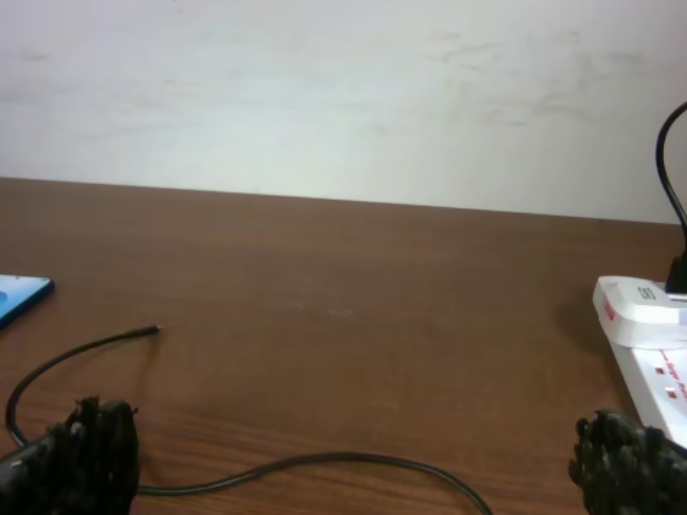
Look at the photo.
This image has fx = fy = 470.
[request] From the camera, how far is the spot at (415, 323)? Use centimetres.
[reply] 40.1
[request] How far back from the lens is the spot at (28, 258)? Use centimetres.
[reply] 50.9
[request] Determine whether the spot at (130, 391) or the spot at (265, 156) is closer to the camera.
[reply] spot at (130, 391)
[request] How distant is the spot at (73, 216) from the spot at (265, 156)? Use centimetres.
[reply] 25.2
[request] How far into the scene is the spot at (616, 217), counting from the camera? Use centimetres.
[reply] 58.3
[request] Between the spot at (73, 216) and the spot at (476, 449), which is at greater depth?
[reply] spot at (73, 216)
